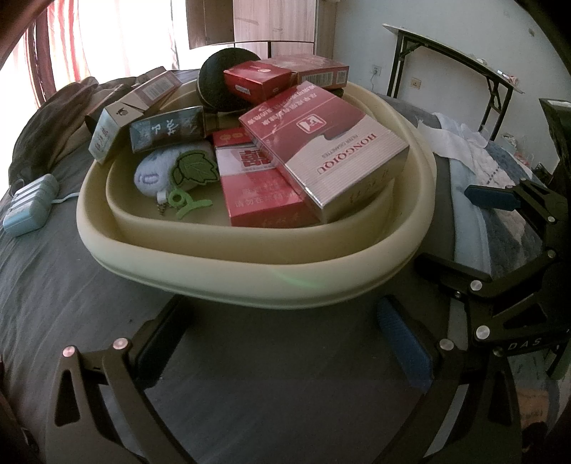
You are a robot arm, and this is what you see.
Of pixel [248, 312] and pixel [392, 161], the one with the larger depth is pixel [248, 312].
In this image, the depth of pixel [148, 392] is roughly 0.077 meters.
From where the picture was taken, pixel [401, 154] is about 0.079 meters away.
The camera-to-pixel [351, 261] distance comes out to 0.070 meters.
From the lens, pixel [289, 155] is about 0.088 meters away.
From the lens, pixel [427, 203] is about 0.089 meters away.
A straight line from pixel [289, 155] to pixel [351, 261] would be 0.050 meters long.
